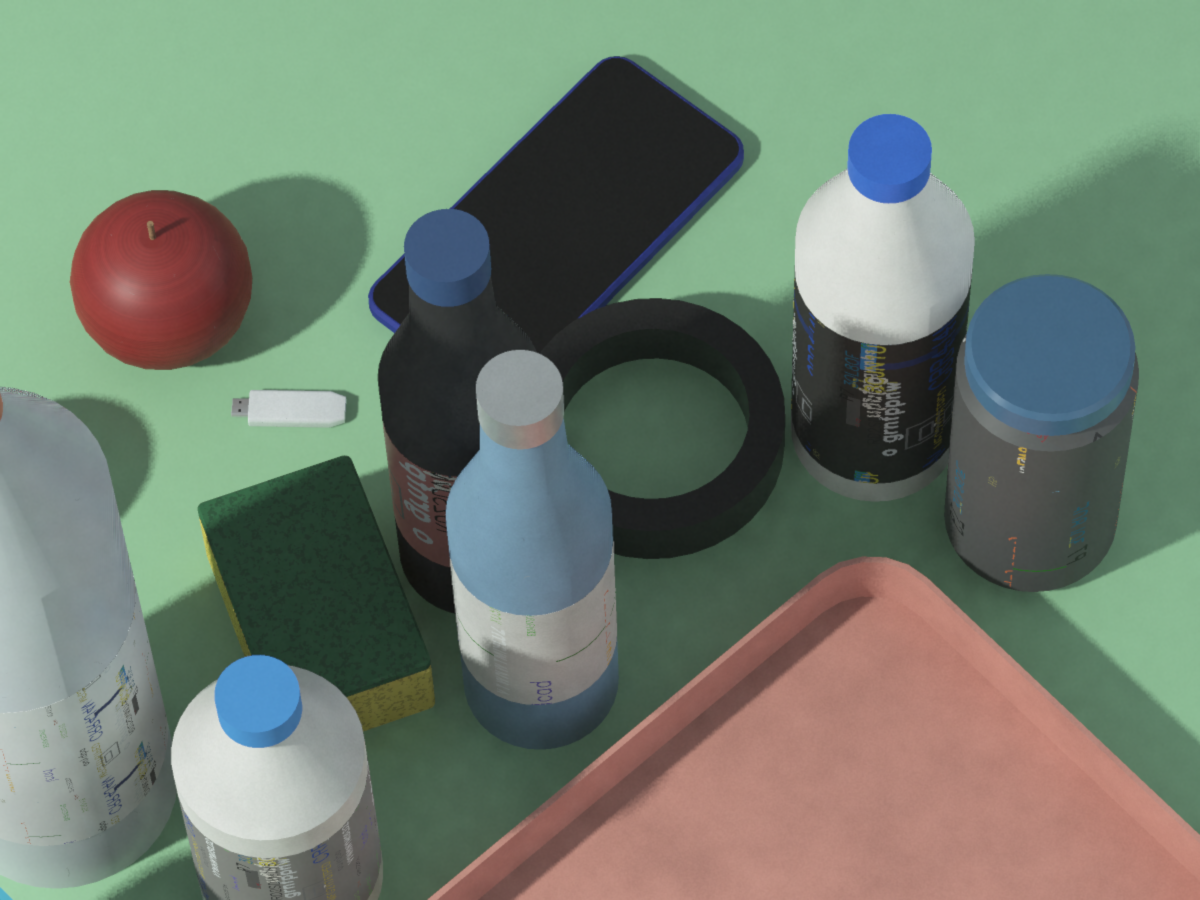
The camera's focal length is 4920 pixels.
Prompt: Work out how far the bottle at pixel (x=879, y=316) is from the spot at pixel (x=420, y=205).
Response: The estimated distance from the spot at pixel (x=420, y=205) to the bottle at pixel (x=879, y=316) is 0.9 ft.

Prompt: what is distance of the bottle at pixel (x=879, y=316) to the camera
Response: The depth of the bottle at pixel (x=879, y=316) is 5.9 ft.

Prompt: How far back from the lens is the spot at pixel (x=319, y=772)?
Response: Looking through the camera, the spot at pixel (x=319, y=772) is about 5.7 ft away.

Prompt: How much distance separates the camera from the sponge at pixel (x=319, y=587)?
Response: The camera sees the sponge at pixel (x=319, y=587) at a depth of 6.2 ft.

Prompt: What's the as-the-crow-flies distance from the phone at pixel (x=586, y=198) to the sponge at pixel (x=319, y=587)?
Response: Measured point to point, the phone at pixel (x=586, y=198) and the sponge at pixel (x=319, y=587) are 0.7 ft apart.

Prompt: Range to the phone at pixel (x=586, y=198)?
Response: The phone at pixel (x=586, y=198) lies at roughly 6.5 ft from the camera.

Prompt: How far is the spot at pixel (x=420, y=205) from me, looking through this camera?
Response: The range from the camera to the spot at pixel (x=420, y=205) is 6.6 ft.

